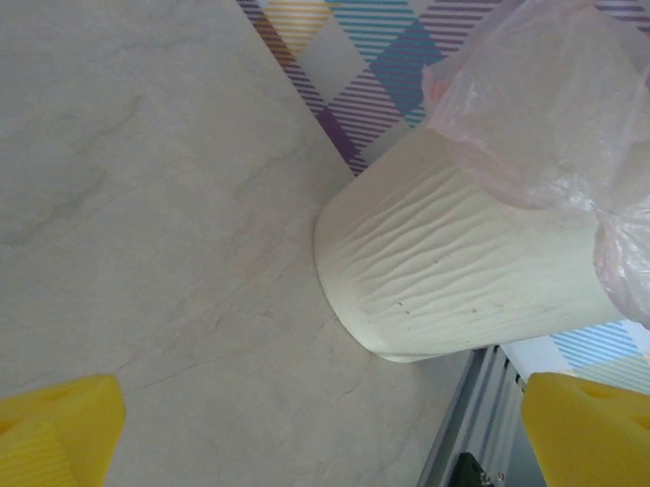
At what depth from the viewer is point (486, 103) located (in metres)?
0.250

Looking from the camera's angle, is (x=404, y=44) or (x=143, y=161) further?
(x=404, y=44)

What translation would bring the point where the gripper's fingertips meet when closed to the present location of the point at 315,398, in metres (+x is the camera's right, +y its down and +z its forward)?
(-0.004, 0.101, 0.259)

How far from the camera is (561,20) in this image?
0.231 metres

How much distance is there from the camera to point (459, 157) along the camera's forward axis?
0.926ft

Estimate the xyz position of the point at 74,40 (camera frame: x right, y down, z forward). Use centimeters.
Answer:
(-21.5, -18.0, 34.7)

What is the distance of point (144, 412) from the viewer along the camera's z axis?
26.0cm

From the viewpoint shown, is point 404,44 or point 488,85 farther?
point 404,44

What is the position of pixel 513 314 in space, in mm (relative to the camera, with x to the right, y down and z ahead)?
(152, 54, 309)

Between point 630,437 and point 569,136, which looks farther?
point 569,136

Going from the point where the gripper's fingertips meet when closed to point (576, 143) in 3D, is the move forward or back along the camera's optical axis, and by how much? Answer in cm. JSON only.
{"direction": "forward", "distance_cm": 13.2}

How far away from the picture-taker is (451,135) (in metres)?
0.277

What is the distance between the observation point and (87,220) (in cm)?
28.9

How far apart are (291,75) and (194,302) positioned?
0.443 metres

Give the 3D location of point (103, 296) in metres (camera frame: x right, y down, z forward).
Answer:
(-0.149, 0.036, 0.274)

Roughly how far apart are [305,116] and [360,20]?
5.99 inches

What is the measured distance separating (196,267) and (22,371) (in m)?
0.136

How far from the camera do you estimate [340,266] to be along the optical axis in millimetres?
395

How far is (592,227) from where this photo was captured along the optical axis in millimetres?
238

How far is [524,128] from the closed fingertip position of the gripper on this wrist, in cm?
21.8

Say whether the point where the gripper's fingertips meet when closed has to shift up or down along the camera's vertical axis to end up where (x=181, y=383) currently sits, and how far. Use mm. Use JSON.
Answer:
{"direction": "down", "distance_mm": 64}

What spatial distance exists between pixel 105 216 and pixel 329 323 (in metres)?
0.224

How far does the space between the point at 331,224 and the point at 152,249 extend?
179 mm

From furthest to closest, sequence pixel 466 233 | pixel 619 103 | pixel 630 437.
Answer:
pixel 466 233, pixel 619 103, pixel 630 437

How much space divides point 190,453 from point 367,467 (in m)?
0.169

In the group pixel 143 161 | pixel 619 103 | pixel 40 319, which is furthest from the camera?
pixel 143 161

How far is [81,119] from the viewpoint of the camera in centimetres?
31.9
